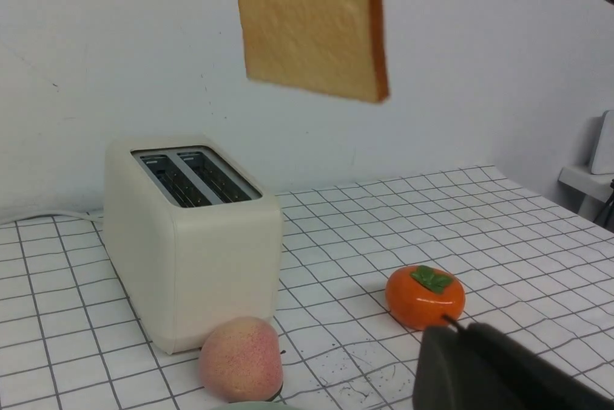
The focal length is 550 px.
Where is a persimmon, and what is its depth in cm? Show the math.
Position in the image: (425, 292)
Edges: (386, 297), (465, 297)
Size in the image = 465 − 386 = 79 px
Physical size ≈ 8.6 cm
Depth = focal length × physical size ÷ size in the image = 550 × 8.6 ÷ 79 = 59.9 cm
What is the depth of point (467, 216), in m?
0.921
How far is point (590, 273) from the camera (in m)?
0.795
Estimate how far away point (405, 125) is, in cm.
98.5
